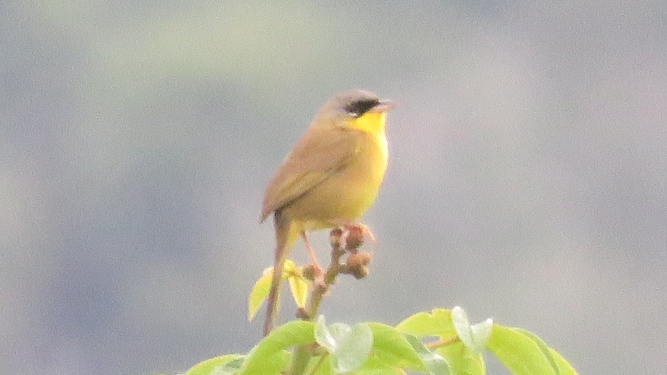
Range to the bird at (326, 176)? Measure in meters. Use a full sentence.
The bird at (326, 176) sits 0.695 meters from the camera.
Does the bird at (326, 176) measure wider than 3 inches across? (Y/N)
N
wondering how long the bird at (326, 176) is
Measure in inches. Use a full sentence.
A ruler laid along the bird at (326, 176) would read about 5.4 inches.
